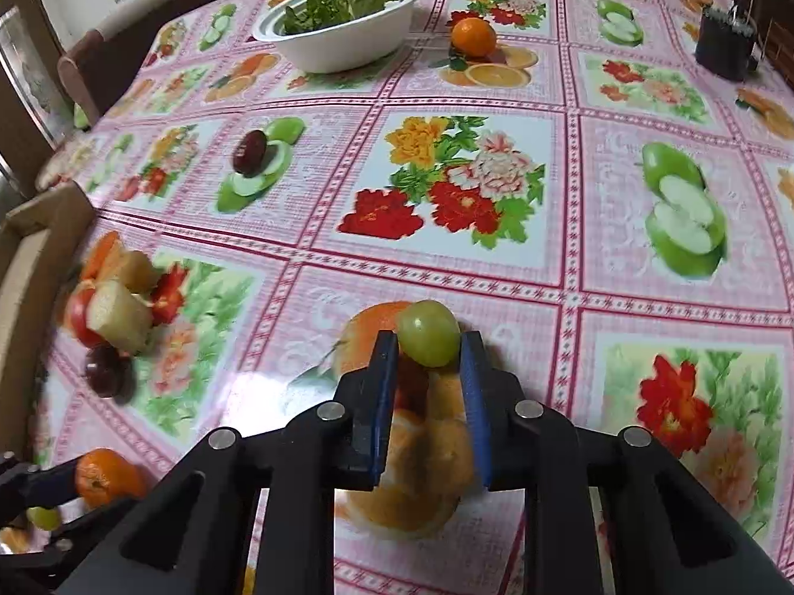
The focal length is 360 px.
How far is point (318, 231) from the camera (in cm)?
17.4
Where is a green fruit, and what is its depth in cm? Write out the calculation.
Position in the image: (427, 327)
Edges: (418, 301), (438, 366)
Apparent span = √((438 - 418)² + (366 - 301)²) = 68 px
True span ≈ 2.4 cm
Depth = focal length · true span / apparent span = 360 · 2.4 / 68 = 12.7 cm
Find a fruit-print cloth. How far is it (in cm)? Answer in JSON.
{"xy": [493, 189], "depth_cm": 17.4}
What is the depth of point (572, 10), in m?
0.285
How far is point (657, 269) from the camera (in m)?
0.135
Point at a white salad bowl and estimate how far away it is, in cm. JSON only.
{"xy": [355, 43], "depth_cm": 23.2}
